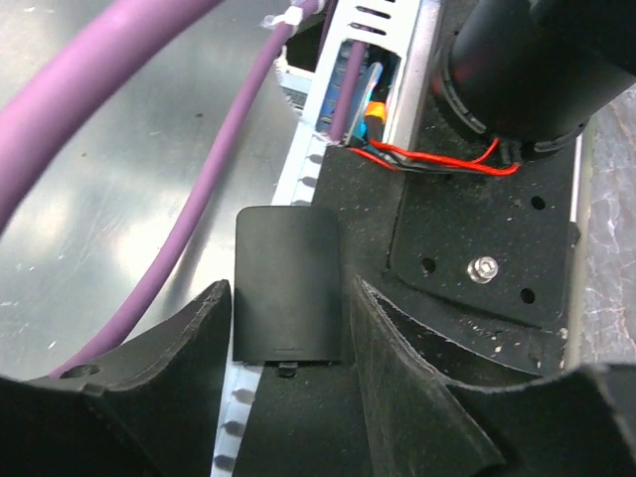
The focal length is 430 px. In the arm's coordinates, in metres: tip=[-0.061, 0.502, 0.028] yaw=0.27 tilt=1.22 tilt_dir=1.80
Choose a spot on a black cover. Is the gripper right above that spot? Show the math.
Black cover: pixel (287, 268)
Where the gripper would land: (289, 290)
Error right in the picture ≈ 0.000 m
Error up in the picture ≈ 0.007 m
Picture right, in the arm's axes = (cos(yaw), sin(yaw)) = (cos(0.27), sin(0.27)) = (0.964, 0.267)
Picture up, in the arm's axes = (-sin(yaw), cos(yaw)) = (-0.267, 0.964)
Move = error right × picture right + error up × picture up = 0.000 × (0.964, 0.267) + 0.007 × (-0.267, 0.964) = (-0.002, 0.007) m
Target = tip + move = (-0.061, 0.502) + (-0.002, 0.007) = (-0.063, 0.509) m
Distance to move = √((-0.002)² + 0.007²) = 0.007 m
Lined up (within 0.02 m)? 0.007 < 0.02, so yes
